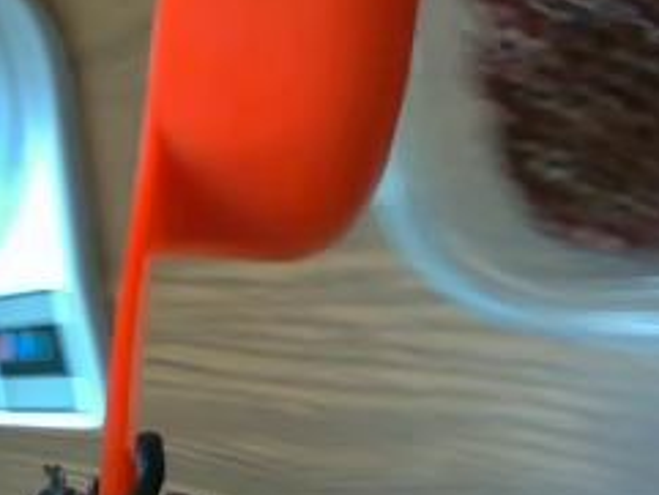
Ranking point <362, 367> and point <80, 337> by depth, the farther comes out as point <80, 337>.
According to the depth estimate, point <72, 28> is 375 mm from the camera.
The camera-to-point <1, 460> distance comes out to 431 mm.
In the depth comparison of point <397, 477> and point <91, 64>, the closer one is point <397, 477>.
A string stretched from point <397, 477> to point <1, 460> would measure 228 mm.
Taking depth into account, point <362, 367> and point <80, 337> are 125 mm apart.
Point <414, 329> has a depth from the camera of 296 mm.
